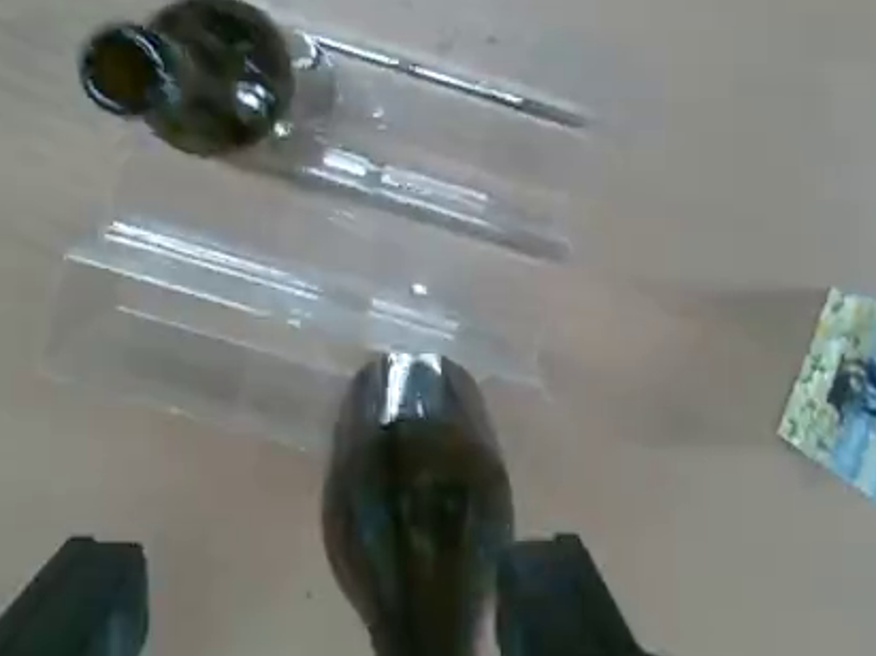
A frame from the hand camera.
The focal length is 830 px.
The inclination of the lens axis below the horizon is 76 degrees.
